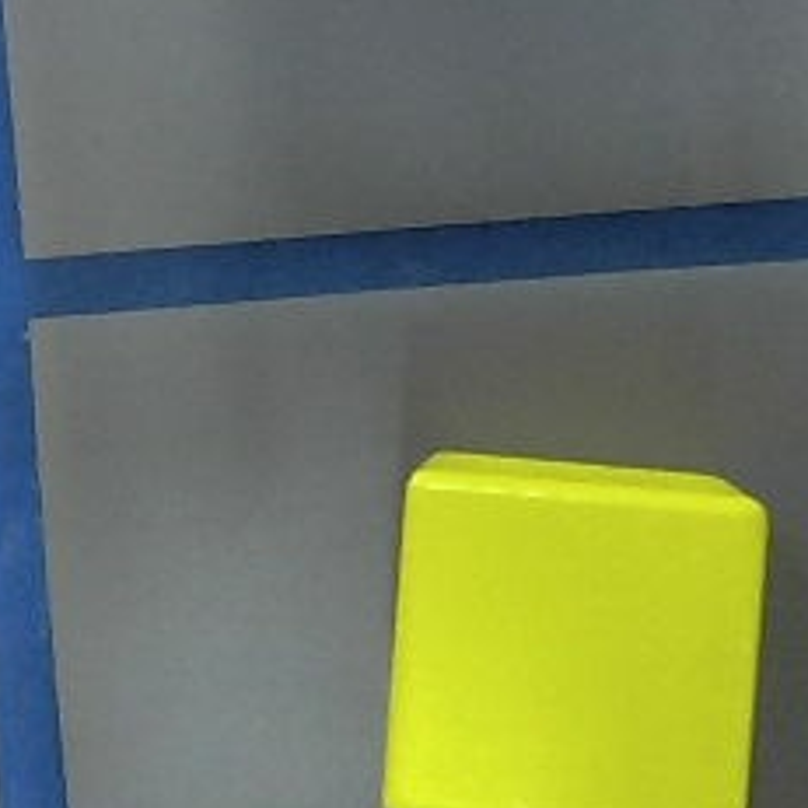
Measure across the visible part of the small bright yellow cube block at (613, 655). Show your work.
Actual size ≈ 5.1 cm
Edges: (393, 635), (762, 670)
Size in pixels = √((762 − 393)² + (670 − 635)²) = 371 px
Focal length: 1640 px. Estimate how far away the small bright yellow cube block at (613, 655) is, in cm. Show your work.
Depth = focal length × actual size / size in pixels = 1640 × 5.1 / 371 = 22.5 cm
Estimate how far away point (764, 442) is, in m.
0.274
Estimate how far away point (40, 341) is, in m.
0.278
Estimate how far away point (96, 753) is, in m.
0.281
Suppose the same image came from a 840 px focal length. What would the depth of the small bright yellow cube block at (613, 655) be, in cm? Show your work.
Depth = focal length × actual size / size in pixels = 840 × 5.1 / 371 = 11.5 cm
